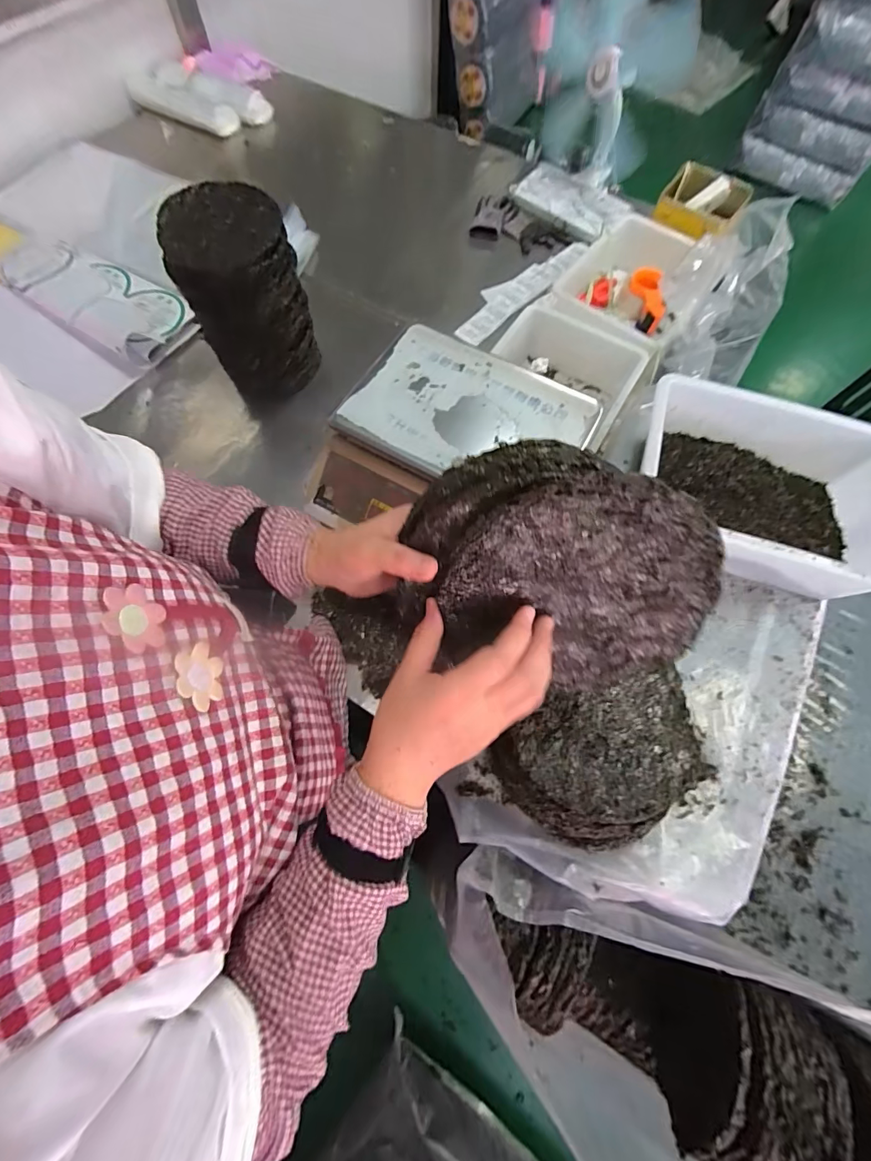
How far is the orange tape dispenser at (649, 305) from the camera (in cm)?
103.6
